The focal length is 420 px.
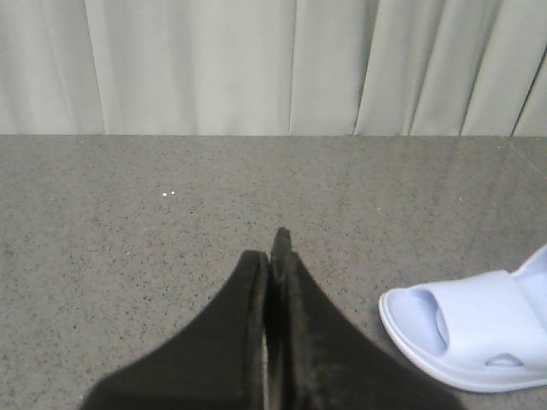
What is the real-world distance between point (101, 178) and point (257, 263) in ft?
1.87

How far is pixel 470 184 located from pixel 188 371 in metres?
0.65

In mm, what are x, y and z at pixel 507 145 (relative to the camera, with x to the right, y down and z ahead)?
(408, -71, 740)

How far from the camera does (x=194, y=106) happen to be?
712 mm

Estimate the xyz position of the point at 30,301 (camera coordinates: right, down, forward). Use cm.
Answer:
(-24.7, 11.7, 42.9)

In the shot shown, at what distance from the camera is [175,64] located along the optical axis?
67.1 centimetres

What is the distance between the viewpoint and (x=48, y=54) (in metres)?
0.65

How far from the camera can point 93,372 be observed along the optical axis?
366 millimetres

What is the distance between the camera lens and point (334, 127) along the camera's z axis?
746 mm

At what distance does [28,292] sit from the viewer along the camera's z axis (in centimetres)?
43.8

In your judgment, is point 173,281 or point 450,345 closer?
point 450,345

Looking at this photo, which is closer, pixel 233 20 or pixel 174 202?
pixel 174 202

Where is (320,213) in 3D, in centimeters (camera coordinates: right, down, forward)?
(6.2, 3.8, 56.1)

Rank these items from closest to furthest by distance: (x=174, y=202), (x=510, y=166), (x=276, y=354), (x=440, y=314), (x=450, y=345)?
(x=276, y=354), (x=450, y=345), (x=440, y=314), (x=174, y=202), (x=510, y=166)

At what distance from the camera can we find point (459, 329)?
360mm

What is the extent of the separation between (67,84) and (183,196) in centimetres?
28.8

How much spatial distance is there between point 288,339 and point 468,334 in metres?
0.34

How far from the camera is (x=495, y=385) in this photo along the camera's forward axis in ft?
1.15

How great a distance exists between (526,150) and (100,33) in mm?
721

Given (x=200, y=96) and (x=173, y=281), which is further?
(x=200, y=96)

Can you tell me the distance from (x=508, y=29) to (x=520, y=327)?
506 mm

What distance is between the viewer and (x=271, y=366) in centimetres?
9.8

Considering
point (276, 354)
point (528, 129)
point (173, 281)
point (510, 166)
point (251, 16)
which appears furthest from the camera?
point (528, 129)
